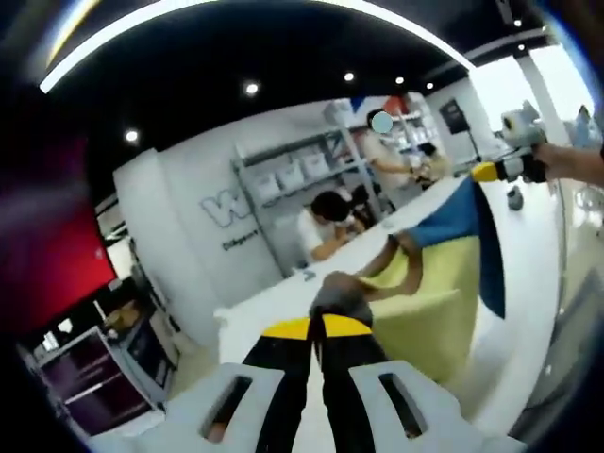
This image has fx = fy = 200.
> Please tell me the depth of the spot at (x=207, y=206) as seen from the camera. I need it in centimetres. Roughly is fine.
248 centimetres
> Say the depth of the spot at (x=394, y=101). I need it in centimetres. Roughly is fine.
384 centimetres
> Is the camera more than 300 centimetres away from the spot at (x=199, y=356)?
no
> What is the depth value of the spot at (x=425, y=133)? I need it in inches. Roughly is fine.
138 inches
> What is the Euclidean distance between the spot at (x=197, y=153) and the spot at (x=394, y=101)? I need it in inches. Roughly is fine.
175 inches
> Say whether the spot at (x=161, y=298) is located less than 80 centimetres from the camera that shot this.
no
